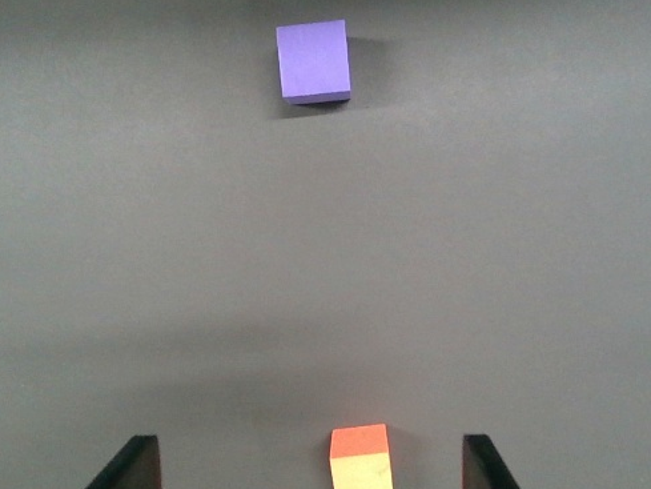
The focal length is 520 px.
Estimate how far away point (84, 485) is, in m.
0.607
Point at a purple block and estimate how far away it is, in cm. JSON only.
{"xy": [314, 59], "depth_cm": 44.7}
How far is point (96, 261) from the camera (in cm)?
55.1
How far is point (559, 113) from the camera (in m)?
0.503
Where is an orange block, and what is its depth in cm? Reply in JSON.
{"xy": [361, 471], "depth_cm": 53.2}
